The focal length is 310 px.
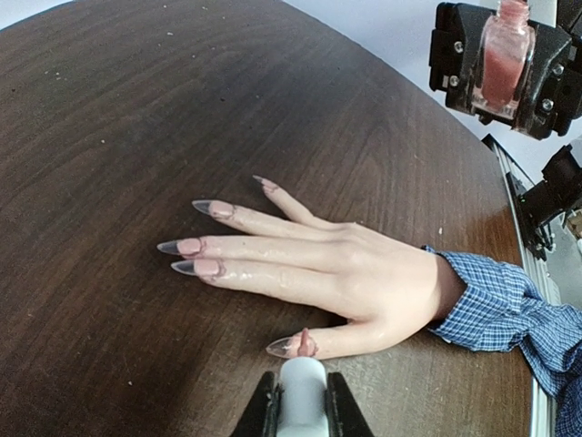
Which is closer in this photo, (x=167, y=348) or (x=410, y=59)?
(x=167, y=348)

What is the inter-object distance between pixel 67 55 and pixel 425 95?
0.561 meters

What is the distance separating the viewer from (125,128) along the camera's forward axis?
0.188 metres

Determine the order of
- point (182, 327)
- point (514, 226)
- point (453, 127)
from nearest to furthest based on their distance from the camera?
point (182, 327)
point (514, 226)
point (453, 127)

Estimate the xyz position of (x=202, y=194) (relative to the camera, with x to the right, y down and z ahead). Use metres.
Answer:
(-0.062, -0.021, 0.190)

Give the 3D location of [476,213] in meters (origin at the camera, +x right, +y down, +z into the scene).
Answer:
(0.232, -0.018, 0.354)

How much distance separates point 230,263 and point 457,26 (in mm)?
174

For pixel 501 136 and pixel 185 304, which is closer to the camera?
pixel 185 304

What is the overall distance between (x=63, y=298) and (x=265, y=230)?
0.117 metres

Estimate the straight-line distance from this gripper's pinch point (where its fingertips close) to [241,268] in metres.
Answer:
0.062

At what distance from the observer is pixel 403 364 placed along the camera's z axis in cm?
18.9

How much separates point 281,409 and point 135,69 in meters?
0.280

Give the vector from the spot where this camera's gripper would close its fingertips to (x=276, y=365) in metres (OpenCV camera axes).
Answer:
(-0.013, 0.022, 0.062)

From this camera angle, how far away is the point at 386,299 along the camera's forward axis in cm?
17.2

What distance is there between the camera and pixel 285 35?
0.382 meters

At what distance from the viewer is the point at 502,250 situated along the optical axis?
340 mm

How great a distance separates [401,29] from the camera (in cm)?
47.8

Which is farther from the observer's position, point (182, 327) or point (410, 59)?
point (410, 59)

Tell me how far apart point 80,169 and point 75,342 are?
0.106m

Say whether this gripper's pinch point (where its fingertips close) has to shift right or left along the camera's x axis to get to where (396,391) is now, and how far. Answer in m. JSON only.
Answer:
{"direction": "right", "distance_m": 0.063}

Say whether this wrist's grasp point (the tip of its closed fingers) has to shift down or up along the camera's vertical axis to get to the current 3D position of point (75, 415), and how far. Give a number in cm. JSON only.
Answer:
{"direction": "down", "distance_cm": 3.3}

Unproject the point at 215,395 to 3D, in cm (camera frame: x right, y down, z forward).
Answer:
(-4.1, 8.3, 13.3)

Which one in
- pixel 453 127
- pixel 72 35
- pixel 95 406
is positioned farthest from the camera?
pixel 453 127

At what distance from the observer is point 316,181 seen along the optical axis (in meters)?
0.243

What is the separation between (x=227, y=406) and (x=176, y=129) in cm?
18.7

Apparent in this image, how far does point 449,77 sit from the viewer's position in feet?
0.538

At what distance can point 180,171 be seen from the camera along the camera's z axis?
0.191 m
